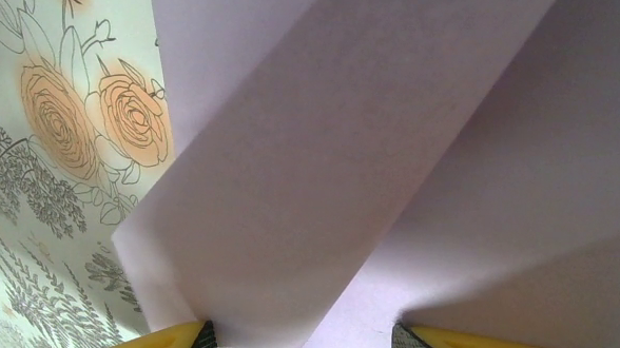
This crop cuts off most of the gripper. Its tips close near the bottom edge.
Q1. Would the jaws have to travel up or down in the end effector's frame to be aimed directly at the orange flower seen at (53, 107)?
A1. Up

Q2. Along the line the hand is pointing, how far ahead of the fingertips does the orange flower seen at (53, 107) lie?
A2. 0.058 meters

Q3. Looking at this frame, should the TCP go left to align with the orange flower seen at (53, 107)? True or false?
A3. True

